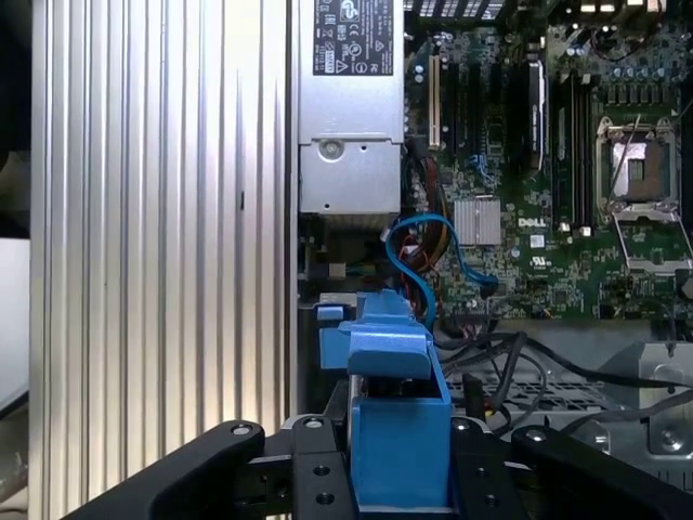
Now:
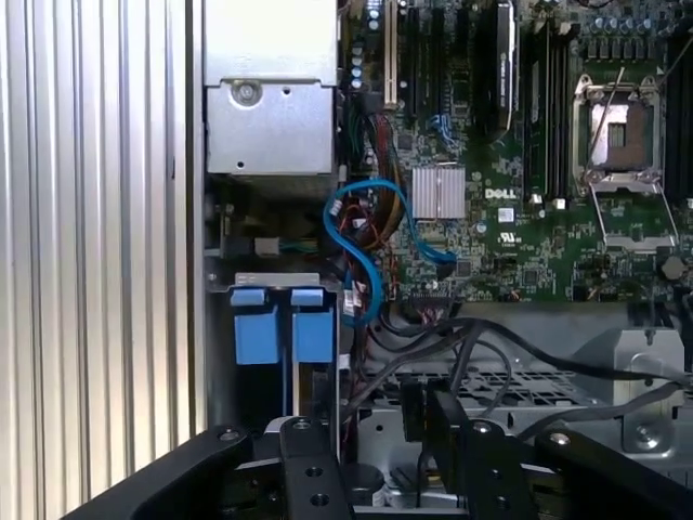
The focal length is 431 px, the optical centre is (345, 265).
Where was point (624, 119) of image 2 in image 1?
[642, 156]
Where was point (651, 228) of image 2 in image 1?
[670, 252]
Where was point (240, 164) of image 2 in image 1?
[327, 205]
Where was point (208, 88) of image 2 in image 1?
[301, 146]
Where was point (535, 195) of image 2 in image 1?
[563, 224]
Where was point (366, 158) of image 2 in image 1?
[413, 193]
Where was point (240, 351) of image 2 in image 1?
[324, 357]
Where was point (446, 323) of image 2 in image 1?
[485, 337]
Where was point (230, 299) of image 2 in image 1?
[316, 315]
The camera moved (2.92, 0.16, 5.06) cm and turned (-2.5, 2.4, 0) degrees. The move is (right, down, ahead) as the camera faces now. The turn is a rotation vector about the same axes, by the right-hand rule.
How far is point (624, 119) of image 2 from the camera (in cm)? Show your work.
Match in image 1: (642, 156)
Lens distortion: small
Without the rotation = (642, 156) rotated by (2.5, -2.4, 0) degrees = (619, 139)
Shift in y = 139 - 119 = 20 px
Pixels from centre = 139 - 265 = -126 px
Depth = (focal length · move down - pixels from centre · move ahead) / shift = (431 · 0.16 - (-126) · 5.06) / 20 = (68.96 - (-637.56)) / 20 = 706.52 / 20 = 35.3 cm
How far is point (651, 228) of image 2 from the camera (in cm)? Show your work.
Match in image 1: (670, 252)
Lens distortion: small
Without the rotation = (670, 252) rotated by (2.5, -2.4, 0) degrees = (643, 234)
Shift in x = 643 - 651 = -8 px, too small to triangulate
Estimated depth ≈ 36.9 cm
